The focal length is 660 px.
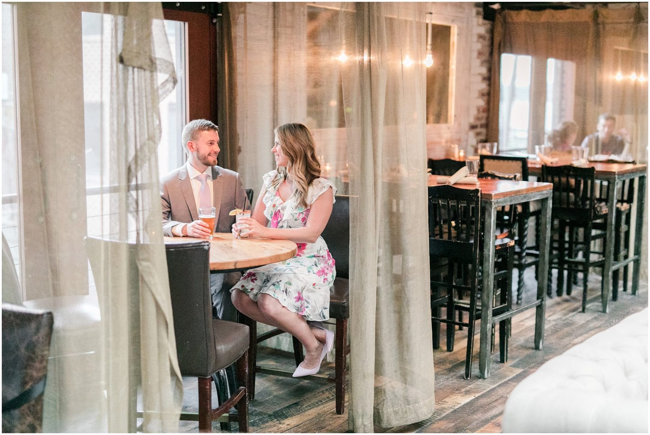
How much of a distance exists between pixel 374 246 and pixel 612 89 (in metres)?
4.66

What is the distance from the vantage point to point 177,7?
4.40 metres

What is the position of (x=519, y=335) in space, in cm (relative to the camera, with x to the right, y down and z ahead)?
(134, 81, 453)

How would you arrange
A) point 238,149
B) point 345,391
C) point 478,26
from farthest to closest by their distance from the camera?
point 478,26 > point 238,149 > point 345,391

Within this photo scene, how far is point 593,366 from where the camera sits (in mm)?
1790

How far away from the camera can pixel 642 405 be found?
1.57 metres

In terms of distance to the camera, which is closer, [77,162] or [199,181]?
[77,162]

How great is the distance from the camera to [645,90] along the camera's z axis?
20.4 ft

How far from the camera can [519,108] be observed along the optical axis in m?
7.31

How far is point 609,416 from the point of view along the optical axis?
5.09ft

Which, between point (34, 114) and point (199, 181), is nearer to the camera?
point (34, 114)

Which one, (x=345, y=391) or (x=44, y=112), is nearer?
(x=44, y=112)

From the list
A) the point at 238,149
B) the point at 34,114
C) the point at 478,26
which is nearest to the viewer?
the point at 34,114

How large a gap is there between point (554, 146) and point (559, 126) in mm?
213

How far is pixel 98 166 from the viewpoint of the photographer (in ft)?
6.55

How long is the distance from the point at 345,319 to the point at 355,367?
385 mm

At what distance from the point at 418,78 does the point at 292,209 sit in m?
0.91

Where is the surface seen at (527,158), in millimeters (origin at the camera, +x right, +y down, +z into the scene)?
(1859, -541, 6039)

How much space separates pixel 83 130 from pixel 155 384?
819mm

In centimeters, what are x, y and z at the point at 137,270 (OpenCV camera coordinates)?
(-59, 17, 207)

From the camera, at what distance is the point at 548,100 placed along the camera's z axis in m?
7.11

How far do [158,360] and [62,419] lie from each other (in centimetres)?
34

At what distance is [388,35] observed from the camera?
2854mm
